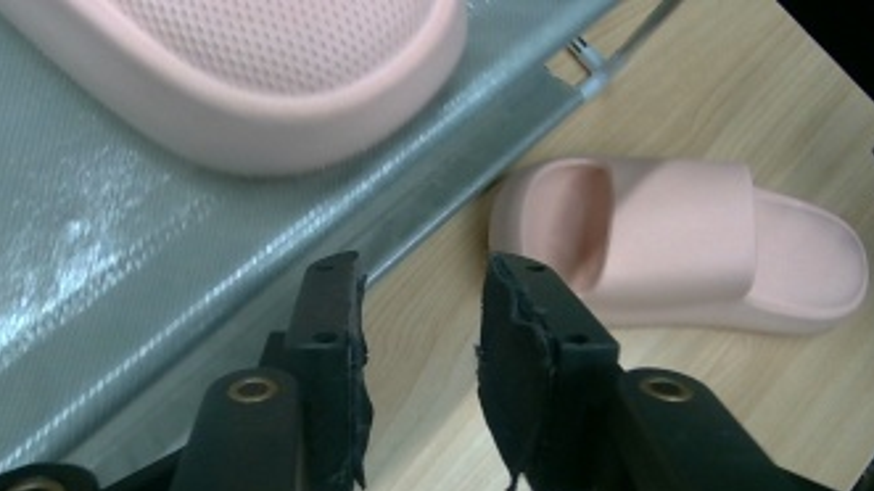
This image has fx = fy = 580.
Along the viewing direction, how far away is the slipper at x=679, y=246? Roughly is fine.
Maybe 12 inches.

How wide is the slipper at x=679, y=246 from the gripper's point of view? Roughly is fine.
Close to 4 inches.

